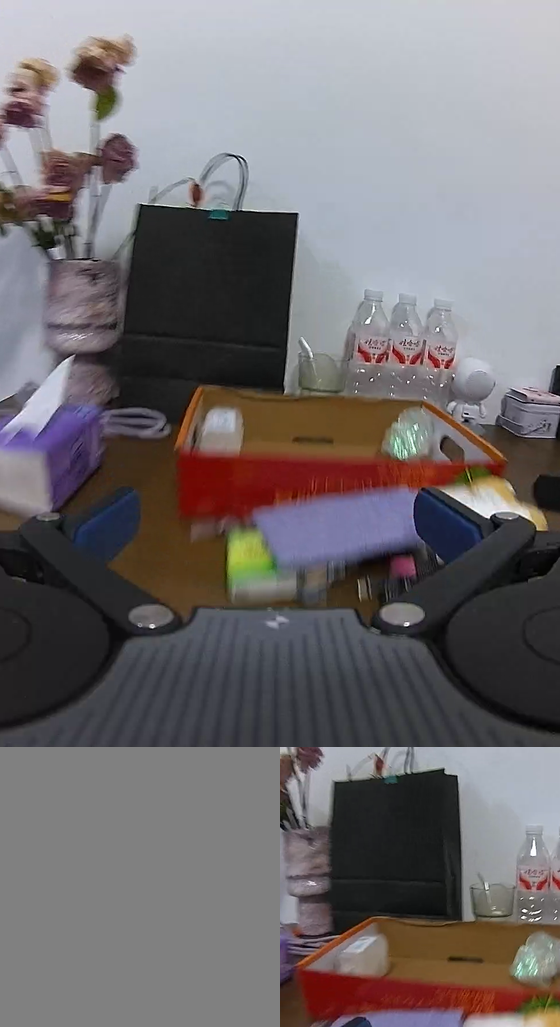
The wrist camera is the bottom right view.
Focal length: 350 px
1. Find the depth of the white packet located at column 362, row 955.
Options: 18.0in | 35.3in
18.0in
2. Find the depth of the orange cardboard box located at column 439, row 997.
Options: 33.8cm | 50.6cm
33.8cm
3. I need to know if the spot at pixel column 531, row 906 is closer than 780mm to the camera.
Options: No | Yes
Yes
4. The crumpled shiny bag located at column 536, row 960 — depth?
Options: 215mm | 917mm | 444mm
444mm
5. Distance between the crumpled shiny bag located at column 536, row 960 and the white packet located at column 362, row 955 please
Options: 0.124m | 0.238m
0.238m
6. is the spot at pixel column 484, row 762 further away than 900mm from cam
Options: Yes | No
No
